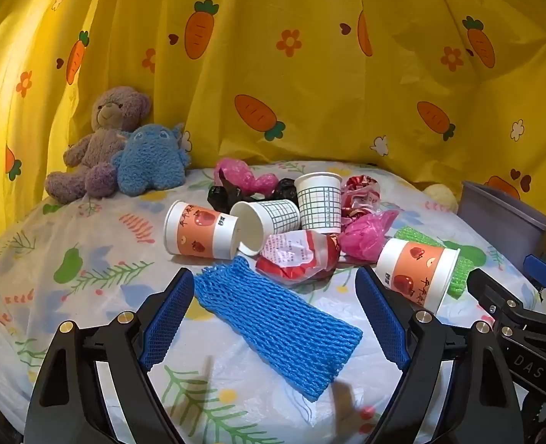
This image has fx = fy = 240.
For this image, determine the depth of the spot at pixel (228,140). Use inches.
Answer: 22.3
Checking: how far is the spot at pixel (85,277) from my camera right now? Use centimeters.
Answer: 21.8
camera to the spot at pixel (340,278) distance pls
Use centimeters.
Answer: 24.7
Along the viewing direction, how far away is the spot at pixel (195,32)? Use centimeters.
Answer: 42.7
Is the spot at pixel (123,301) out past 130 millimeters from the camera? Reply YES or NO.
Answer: YES.
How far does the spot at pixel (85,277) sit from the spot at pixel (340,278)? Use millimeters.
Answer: 312
